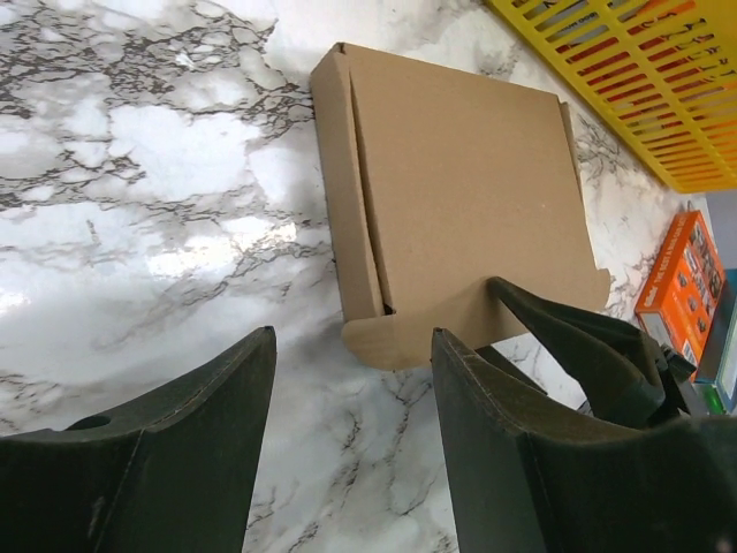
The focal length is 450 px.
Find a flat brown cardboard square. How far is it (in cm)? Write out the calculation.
Position in the image: (460, 183)
Edges: (445, 68), (481, 346)
Size in the image = √((481 − 445)² + (346 − 68)²) = 280 px
Real size ≈ 15.8 cm
Distance = focal length × real size ÷ size in the image = 450 × 15.8 ÷ 280 = 25.4 cm
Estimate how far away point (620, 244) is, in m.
0.434
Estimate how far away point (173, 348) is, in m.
0.187
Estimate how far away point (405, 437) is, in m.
0.256
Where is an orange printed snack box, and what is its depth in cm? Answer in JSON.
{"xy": [679, 282], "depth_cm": 45.2}
